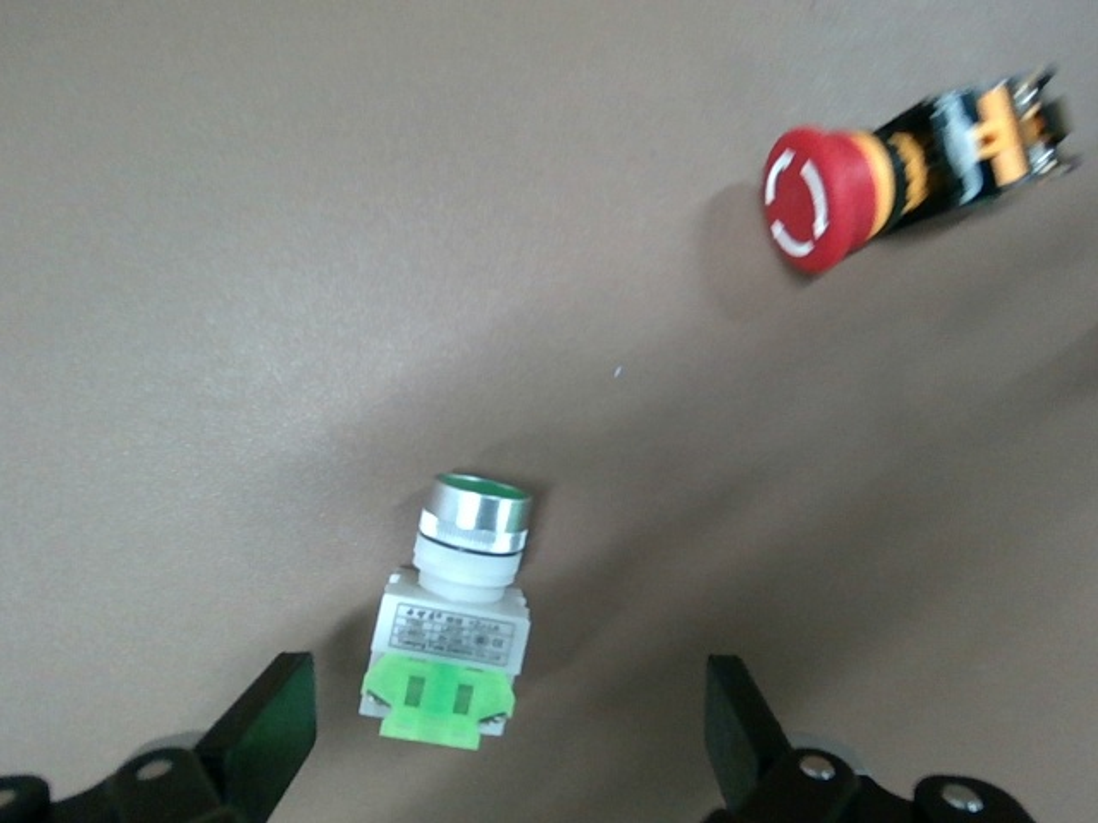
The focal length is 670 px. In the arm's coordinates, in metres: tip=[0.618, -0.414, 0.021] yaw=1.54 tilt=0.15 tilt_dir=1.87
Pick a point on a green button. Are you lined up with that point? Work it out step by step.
Green button: pixel (452, 626)
Where the gripper would land: (512, 670)
Gap right in the picture ≈ -0.014 m
Gap up in the picture ≈ 0.014 m
Picture right, in the arm's axes = (cos(yaw), sin(yaw)) = (cos(1.54), sin(1.54)) = (0.031, 1.000)
Picture up, in the arm's axes = (-sin(yaw), cos(yaw)) = (-1.000, 0.031)
Move = gap right × picture right + gap up × picture up = -0.014 × (0.031, 1.000) + 0.014 × (-1.000, 0.031) = (-0.014, -0.014) m
Target = tip + move = (0.618, -0.414) + (-0.014, -0.014) = (0.604, -0.428) m
Distance to move = √((-0.014)² + (-0.014)²) = 0.01980 m
Lined up (within 0.02 m)? 0.01980 < 0.02, so yes
